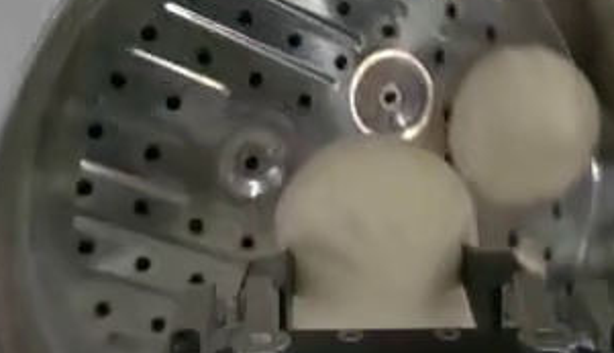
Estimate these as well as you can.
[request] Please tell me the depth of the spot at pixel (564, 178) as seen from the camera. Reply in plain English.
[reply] It's roughly 317 mm from the lens.
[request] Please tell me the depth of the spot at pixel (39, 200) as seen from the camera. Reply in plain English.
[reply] It's roughly 278 mm from the lens.
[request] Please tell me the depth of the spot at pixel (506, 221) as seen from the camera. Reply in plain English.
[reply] It's roughly 349 mm from the lens.
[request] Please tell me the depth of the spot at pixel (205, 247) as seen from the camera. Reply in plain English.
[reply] It's roughly 307 mm from the lens.
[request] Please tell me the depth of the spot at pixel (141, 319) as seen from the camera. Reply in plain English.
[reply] It's roughly 305 mm from the lens.
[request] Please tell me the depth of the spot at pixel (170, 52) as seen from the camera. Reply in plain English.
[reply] It's roughly 287 mm from the lens.
